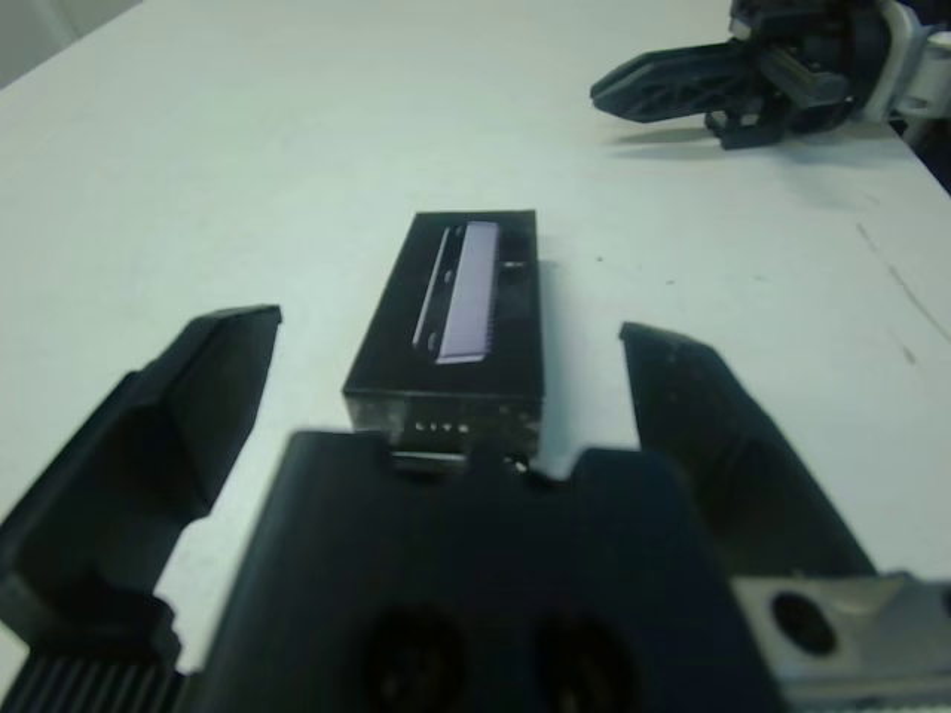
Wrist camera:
Before I do anything, I need to know how wide the box is. Measure in inches.
Answer: 2.1in
If I'm looking through this camera, how far away is the box, in inches?
Answer: 4.8in
